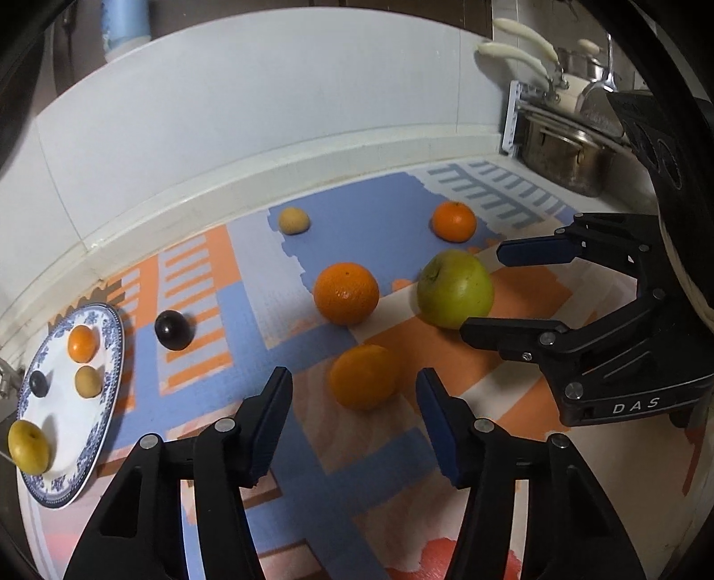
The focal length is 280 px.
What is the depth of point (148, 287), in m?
0.221
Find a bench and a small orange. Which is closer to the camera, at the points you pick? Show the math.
Bench: at (446, 490), depth ~ 10.6 cm
Small orange: at (363, 376), depth ~ 12.7 cm
Compare the depths: 10.6 < 12.7
Closer: bench
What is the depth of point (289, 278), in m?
0.215
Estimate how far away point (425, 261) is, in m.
0.221
